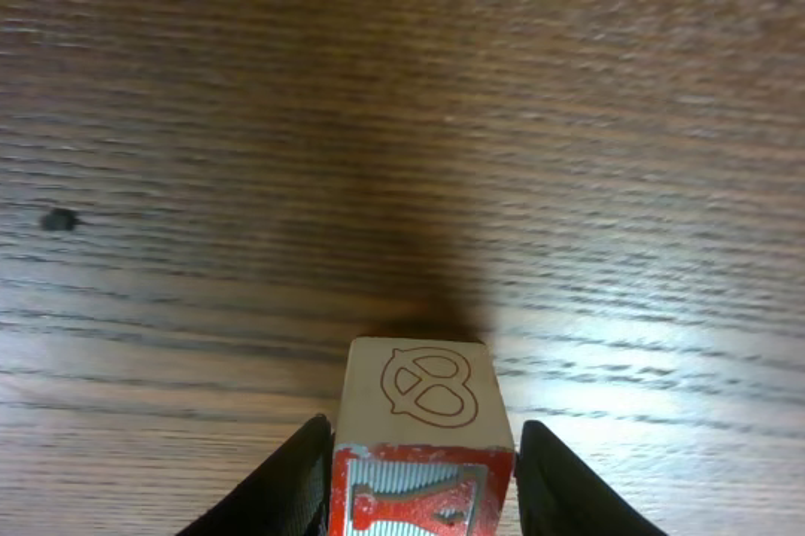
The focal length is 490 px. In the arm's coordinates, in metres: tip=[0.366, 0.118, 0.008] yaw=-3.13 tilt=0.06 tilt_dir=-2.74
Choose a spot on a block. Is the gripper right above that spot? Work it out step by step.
Block: at (422, 460)
Where the gripper would land: (422, 444)
Gap right in the picture ≈ -0.001 m
Gap up in the picture ≈ 0.010 m, after correcting for the viewing angle (in raw pixels, the point is below the landing spot)
Picture right, in the arm's axes = (cos(yaw), sin(yaw)) = (cos(-3.13), sin(-3.13)) = (-1.000, -0.012)
Picture up, in the arm's axes = (-sin(yaw), cos(yaw)) = (0.012, -1.000)
Move = gap right * picture right + gap up * picture up = -0.001 * (-1.000, -0.012) + 0.010 * (0.012, -1.000) = (0.001, -0.010) m
New position = tip + move = (0.366, 0.118) + (0.001, -0.010) = (0.367, 0.108) m
Length of the move = sqrt(0.001^2 + (-0.010)^2) = 0.010 m
Lined up (within 0.02 m)? 0.010 < 0.02, so yes
